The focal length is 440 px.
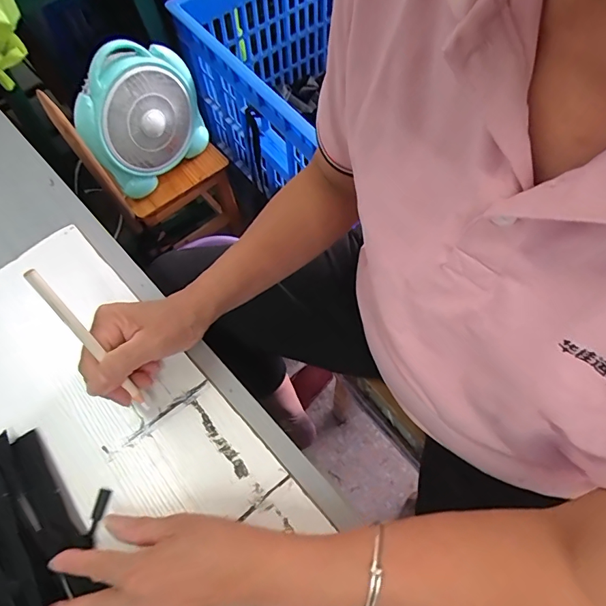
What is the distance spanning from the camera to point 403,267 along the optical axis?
307 millimetres

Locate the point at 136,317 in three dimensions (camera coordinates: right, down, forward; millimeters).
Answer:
(-137, 13, 363)

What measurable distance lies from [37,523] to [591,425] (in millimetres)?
402

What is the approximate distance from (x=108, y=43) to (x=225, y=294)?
55.3cm

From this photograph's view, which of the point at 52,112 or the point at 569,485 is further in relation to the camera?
the point at 52,112

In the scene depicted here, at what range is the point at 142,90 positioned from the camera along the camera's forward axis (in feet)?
2.731

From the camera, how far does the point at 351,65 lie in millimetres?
275

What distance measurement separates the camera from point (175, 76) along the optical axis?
779mm

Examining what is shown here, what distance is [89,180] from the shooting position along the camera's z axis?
1196 millimetres

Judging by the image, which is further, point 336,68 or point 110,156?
point 110,156

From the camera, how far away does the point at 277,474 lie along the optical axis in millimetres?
369

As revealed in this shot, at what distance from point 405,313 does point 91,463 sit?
0.957 ft

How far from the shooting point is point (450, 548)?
0.286 metres

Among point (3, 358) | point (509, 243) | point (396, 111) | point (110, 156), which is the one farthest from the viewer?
point (110, 156)

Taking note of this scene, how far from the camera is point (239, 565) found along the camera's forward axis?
27.9cm

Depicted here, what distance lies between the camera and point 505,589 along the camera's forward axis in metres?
0.266

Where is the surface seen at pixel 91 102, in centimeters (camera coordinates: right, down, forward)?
(-35.3, -33.3, 73.7)

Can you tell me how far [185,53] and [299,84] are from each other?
37.5 cm

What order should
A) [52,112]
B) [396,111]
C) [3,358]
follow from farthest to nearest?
[52,112] > [3,358] > [396,111]

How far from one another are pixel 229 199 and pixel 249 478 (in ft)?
2.559

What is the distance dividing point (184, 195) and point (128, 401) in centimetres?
63.8

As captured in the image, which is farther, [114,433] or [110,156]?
[110,156]

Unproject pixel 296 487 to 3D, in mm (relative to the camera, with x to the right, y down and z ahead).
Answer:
(-6, 153, 364)
